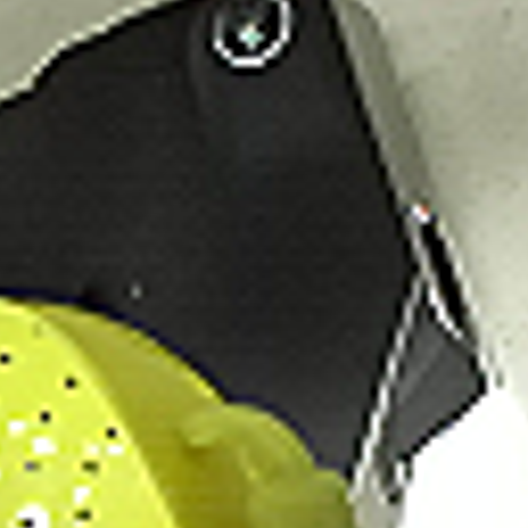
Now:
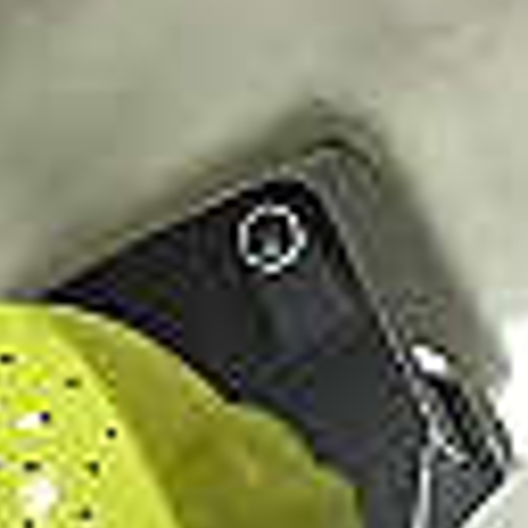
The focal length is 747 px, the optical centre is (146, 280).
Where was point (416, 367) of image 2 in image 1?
[410, 205]
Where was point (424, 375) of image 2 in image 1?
[417, 220]
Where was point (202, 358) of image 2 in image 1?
[133, 174]
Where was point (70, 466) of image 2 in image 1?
moved
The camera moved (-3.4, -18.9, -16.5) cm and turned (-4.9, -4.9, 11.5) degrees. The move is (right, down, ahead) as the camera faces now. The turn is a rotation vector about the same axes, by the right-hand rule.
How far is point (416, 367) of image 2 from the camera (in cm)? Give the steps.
In image 1: (410, 205)
Lens distortion: small
With the camera's turn undone = (410, 205) rotated by (4.9, 4.9, -11.5) degrees = (461, 76)
Parallax in y = 76 − 367 = -291 px
Pixels from centre = 76 − 280 = -204 px
Depth = (focal length × move down − pixels from centre × move ahead) ÷ parallax = (747 × (-18.9) − (-204) × (-16.5)) ÷ (-291) = (-14118.3 − 3366) ÷ (-291) = -17484.3 ÷ (-291) = 60.1 cm
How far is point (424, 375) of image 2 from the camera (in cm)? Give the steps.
In image 1: (417, 220)
Lens distortion: small
With the camera's turn undone = (417, 220) rotated by (4.9, 4.9, -11.5) degrees = (471, 90)
Parallax in y = 90 − 375 = -285 px
Pixels from centre = 90 − 280 = -190 px
Depth = (focal length × move down − pixels from centre × move ahead) ÷ parallax = (747 × (-18.9) − (-190) × (-16.5)) ÷ (-285) = (-14118.3 − 3135) ÷ (-285) = -17253.3 ÷ (-285) = 60.5 cm
